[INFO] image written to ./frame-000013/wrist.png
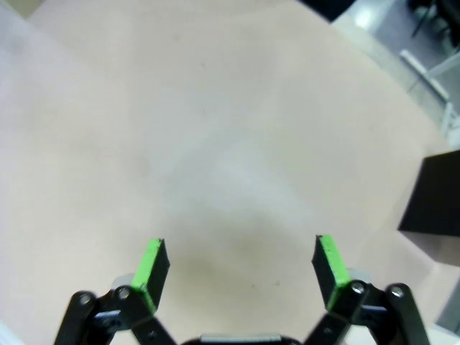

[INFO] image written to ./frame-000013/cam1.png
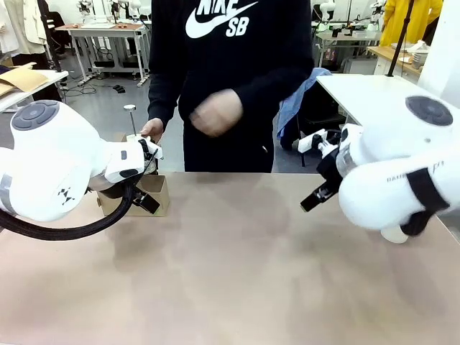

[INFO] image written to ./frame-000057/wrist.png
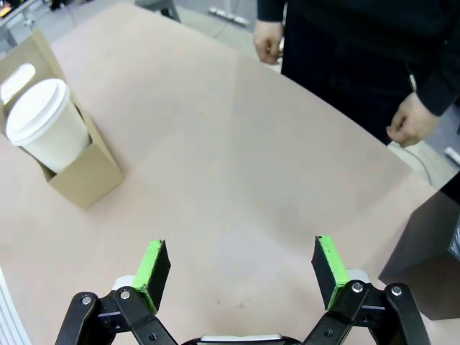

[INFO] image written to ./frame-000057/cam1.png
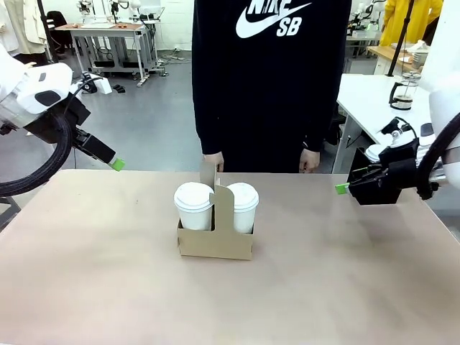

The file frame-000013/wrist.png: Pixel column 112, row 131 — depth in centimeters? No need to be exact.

26 centimetres

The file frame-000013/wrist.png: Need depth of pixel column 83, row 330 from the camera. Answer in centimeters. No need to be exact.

7 centimetres

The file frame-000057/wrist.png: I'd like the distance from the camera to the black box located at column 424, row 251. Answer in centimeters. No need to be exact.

19 centimetres

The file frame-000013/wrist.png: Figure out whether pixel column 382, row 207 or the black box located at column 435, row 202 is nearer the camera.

the black box located at column 435, row 202

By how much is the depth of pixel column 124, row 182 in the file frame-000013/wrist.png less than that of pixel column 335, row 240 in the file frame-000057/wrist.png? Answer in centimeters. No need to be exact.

4 centimetres

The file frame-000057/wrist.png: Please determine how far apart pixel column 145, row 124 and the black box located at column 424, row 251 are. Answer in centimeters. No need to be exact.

42 centimetres

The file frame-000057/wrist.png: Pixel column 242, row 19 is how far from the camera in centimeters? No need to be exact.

211 centimetres

